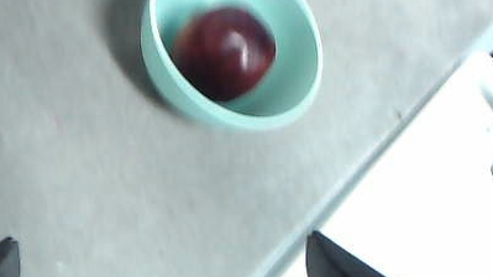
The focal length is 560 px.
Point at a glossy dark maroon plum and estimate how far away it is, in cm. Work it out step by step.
Location: (225, 50)
Endpoints: (193, 19), (256, 83)
Size in pixels = sqrt((256 - 193)**2 + (83 - 19)**2) = 90 px
Physical size ~ 5.5 cm
Depth = focal length * physical size / size in pixels = 560 * 5.5 / 90 = 34.2 cm
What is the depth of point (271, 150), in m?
0.385
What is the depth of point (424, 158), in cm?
44.4
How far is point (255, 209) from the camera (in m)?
0.362
